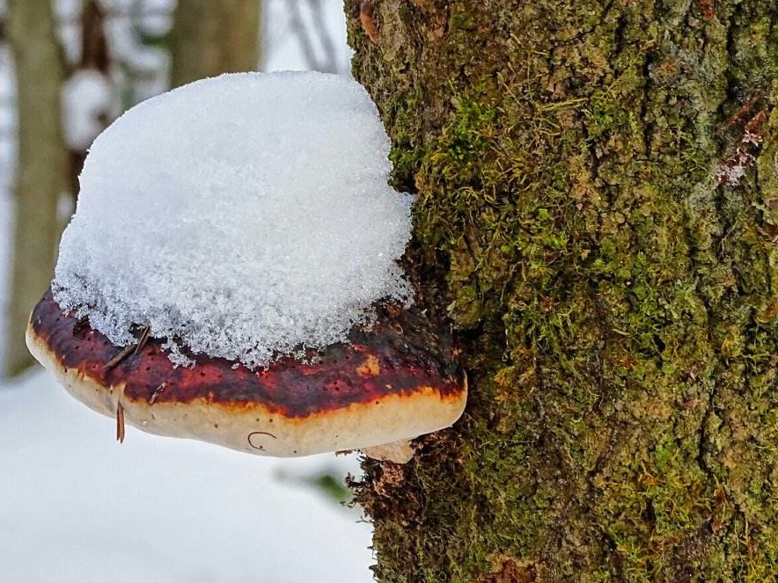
Q: what is distance of the reddish brown fungus cap near 267,398 to the camera
A: 361 mm.
Q: i need the depth for point 153,187
A: 381 mm.
Q: Tell me how far into the scene point 774,484 sits, measured from the camera.
A: 368 mm.
Q: depth from camera for point 363,313
A: 373 mm.
Q: How long would a straight line from the reddish brown fungus cap near 267,398 to point 153,187 be?
A: 83 mm.
Q: What depth would a depth sensor at the camera report for point 143,245?
A: 377 mm.
Q: What's the length of the vector from point 143,245 to point 774,484?
A: 222 mm.
